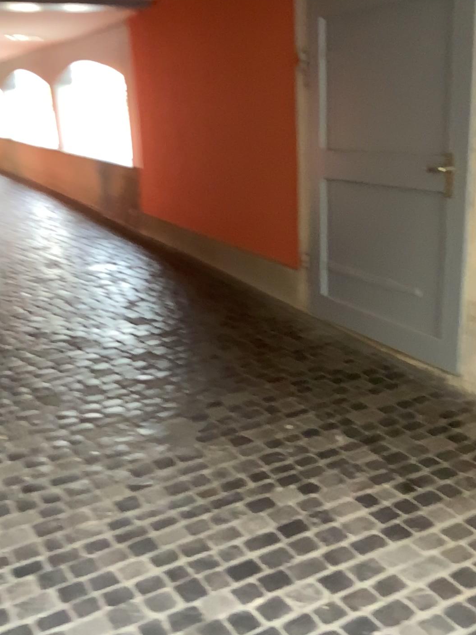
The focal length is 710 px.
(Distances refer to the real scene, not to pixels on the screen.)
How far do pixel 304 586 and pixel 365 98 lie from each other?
248 centimetres

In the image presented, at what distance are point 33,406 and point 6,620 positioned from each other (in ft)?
4.59

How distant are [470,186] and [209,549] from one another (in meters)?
1.89

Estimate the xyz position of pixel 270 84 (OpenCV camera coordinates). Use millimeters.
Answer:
(204, -1458, 4450)

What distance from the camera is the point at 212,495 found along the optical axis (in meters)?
2.58

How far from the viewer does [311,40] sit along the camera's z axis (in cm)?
392

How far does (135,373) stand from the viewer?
3657 millimetres

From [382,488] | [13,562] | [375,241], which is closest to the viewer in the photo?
[13,562]

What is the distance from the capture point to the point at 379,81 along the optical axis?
3.49 meters

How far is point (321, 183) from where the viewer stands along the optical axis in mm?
4113

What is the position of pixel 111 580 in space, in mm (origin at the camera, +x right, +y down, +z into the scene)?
(-376, 780, 2162)

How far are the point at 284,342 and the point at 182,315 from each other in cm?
78

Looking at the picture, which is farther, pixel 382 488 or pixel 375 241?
pixel 375 241

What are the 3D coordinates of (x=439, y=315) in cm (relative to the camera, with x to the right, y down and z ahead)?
(97, -1, 341)

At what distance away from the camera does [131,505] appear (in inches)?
99.8

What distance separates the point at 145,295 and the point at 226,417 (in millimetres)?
1923

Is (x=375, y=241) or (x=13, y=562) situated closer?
(x=13, y=562)

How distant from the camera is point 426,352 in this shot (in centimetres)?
354

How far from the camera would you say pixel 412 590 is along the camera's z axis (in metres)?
2.07

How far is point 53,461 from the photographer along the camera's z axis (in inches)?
112

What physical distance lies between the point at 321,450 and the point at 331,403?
17.4 inches

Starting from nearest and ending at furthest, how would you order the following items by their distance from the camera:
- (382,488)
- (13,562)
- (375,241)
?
1. (13,562)
2. (382,488)
3. (375,241)
